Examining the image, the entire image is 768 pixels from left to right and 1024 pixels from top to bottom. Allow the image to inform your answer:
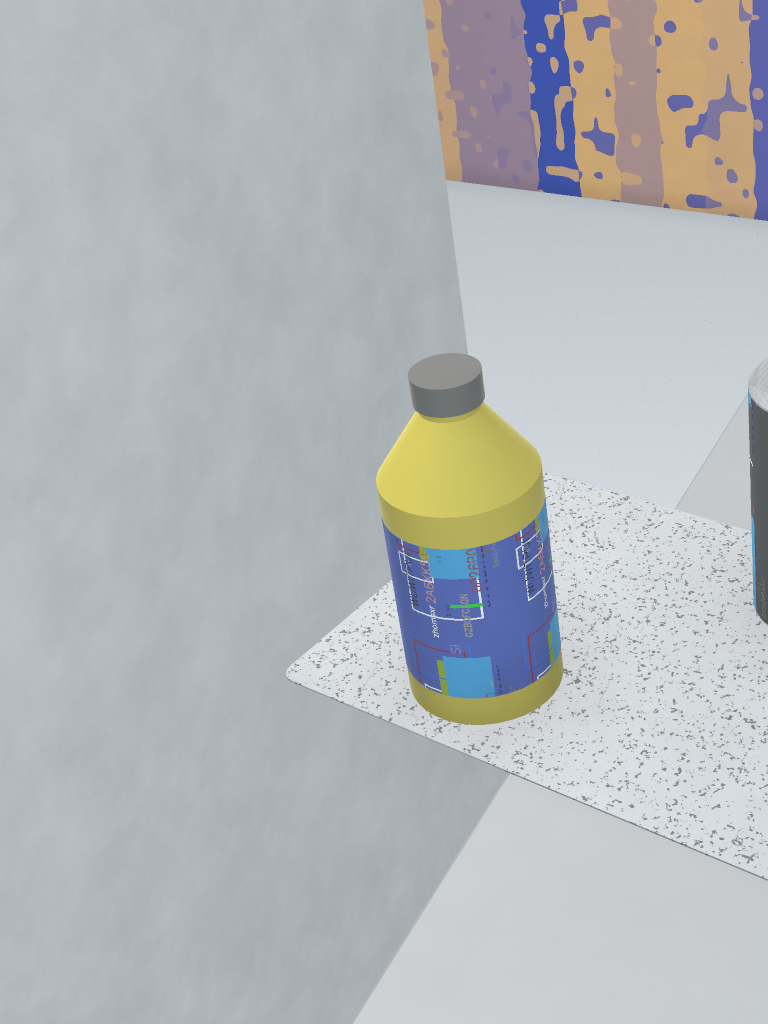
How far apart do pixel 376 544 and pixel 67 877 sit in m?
0.377

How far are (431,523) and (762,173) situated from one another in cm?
267.4

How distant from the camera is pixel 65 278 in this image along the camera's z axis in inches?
34.90

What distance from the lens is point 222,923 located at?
1.132 m

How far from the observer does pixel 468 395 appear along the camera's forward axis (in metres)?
0.671

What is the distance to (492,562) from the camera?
0.690 metres

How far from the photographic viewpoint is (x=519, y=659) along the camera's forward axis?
72.0cm

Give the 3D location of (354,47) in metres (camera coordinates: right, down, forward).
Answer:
(-0.019, -0.306, 1.110)

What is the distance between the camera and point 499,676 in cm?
72.1

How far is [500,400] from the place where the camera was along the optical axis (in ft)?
9.185

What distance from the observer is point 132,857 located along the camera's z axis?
102.4 centimetres

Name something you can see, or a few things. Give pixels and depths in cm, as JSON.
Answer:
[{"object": "bottle", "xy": [469, 552], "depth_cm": 68.5}]

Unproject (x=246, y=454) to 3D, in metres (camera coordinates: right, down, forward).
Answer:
(-0.087, -0.036, 1.069)

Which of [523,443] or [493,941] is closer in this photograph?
[493,941]

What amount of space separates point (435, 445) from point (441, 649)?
0.094 m

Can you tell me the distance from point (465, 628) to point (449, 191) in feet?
9.686

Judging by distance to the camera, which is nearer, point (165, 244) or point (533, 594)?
point (533, 594)

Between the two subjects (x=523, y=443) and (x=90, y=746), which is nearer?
(x=523, y=443)
